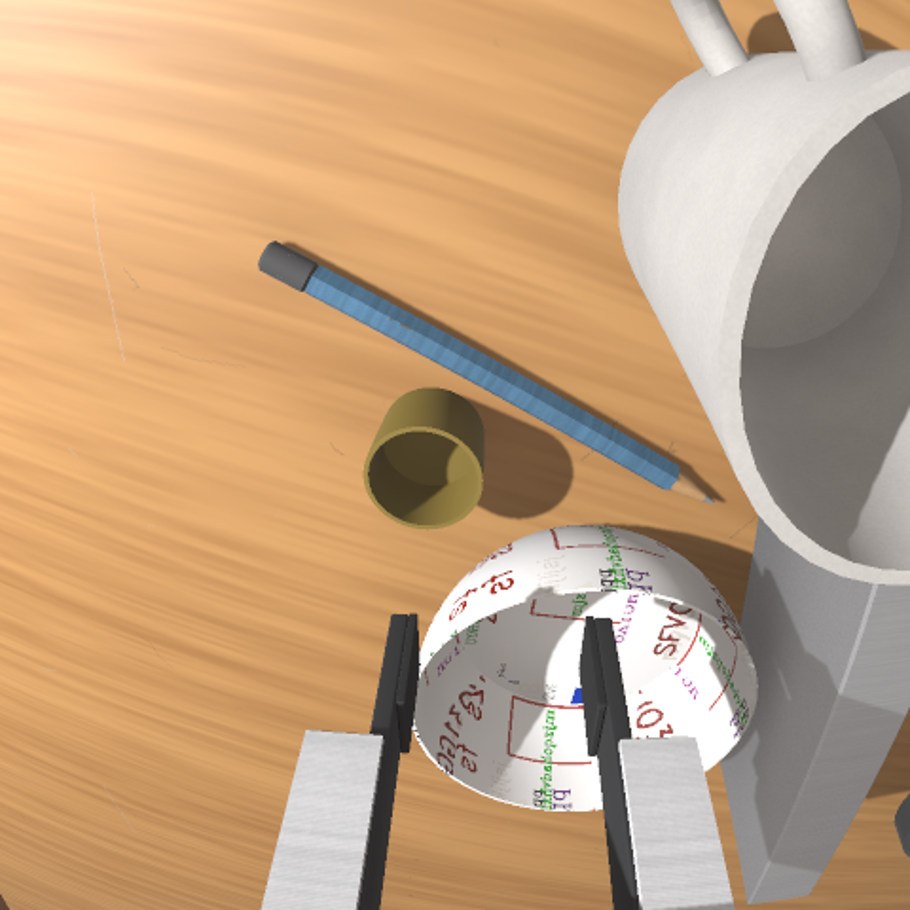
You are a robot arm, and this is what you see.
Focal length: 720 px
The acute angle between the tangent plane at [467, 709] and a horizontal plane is 72 deg.
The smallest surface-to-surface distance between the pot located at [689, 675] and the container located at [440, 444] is 1.9 cm.
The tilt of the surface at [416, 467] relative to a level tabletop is 0 deg.
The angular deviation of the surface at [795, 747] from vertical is 0 deg.
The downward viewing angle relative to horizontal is 60 deg.
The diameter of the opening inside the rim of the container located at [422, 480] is 2.9 cm.
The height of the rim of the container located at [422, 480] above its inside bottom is 2.0 cm.
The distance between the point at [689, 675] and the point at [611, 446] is 10.0 cm.
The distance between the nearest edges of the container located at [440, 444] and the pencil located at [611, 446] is 0.7 cm.
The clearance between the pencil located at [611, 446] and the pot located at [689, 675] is 1.6 cm.
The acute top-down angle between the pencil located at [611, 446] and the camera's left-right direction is 29 deg.
